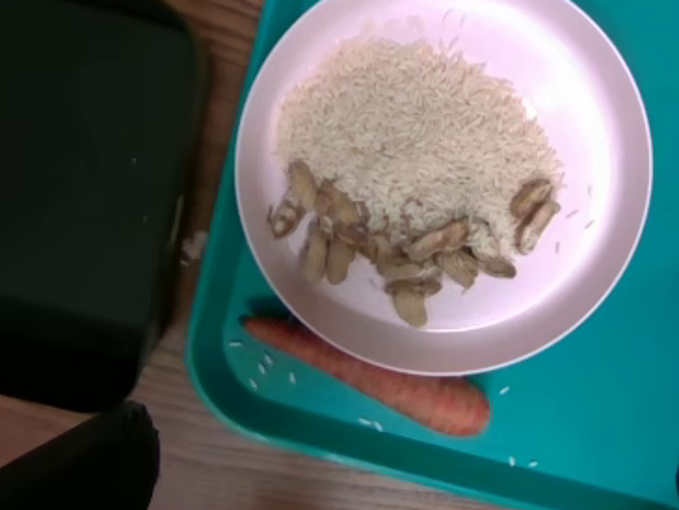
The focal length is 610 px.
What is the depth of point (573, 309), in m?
0.293
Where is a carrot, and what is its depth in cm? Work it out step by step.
Position in the image: (441, 401)
Edges: (266, 343), (488, 418)
Size in pixels = sqrt((488 - 266)^2 + (418 - 343)^2) = 234 px
True size: about 11.5 cm
Depth = focal length * true size / size in pixels = 610 * 11.5 / 234 = 30.0 cm
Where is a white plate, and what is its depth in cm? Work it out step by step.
Position in the image: (519, 28)
Edges: (237, 167), (650, 167)
Size in pixels = 650 - 237 = 413 px
True size: about 18.9 cm
Depth = focal length * true size / size in pixels = 610 * 18.9 / 413 = 27.9 cm
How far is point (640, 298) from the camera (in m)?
0.304
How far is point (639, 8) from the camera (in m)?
0.276
